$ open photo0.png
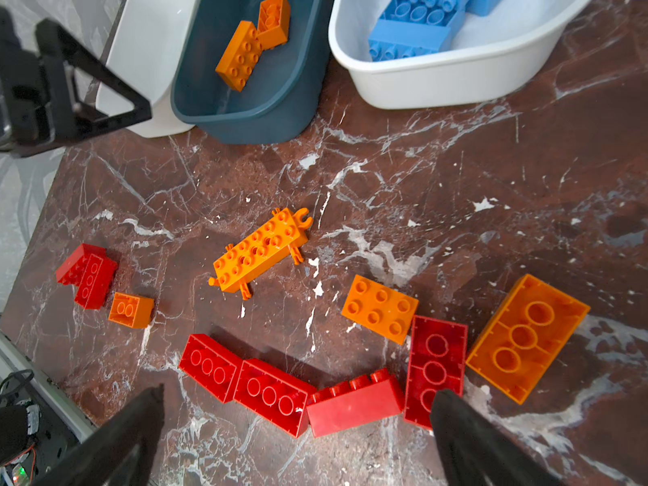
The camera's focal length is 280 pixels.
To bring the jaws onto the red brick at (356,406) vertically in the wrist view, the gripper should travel 3 inches down.
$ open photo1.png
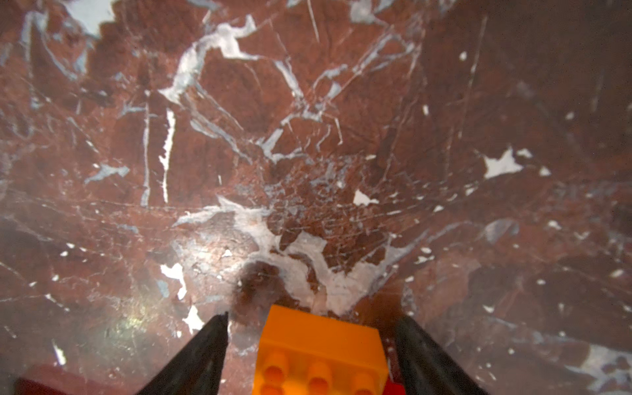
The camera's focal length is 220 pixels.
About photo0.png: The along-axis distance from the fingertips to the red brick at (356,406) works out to 2 inches.
